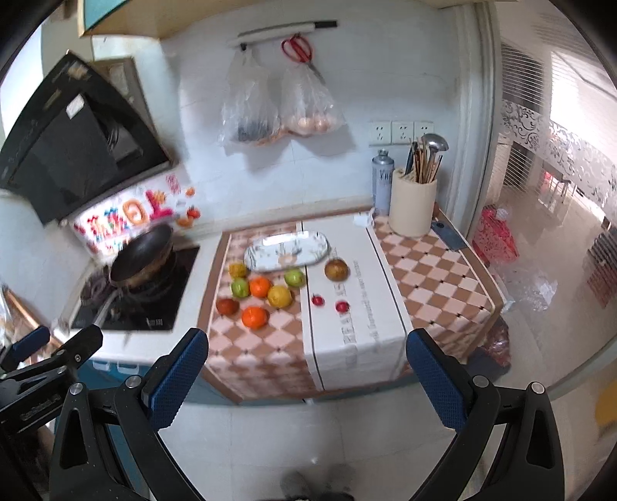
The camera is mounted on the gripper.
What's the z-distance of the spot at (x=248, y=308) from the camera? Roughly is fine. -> 24 inches.
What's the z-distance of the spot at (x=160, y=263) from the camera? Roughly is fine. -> 27 inches.
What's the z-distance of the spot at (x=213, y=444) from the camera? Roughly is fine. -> 38 inches.
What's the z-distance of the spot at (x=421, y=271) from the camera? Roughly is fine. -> 26 inches.
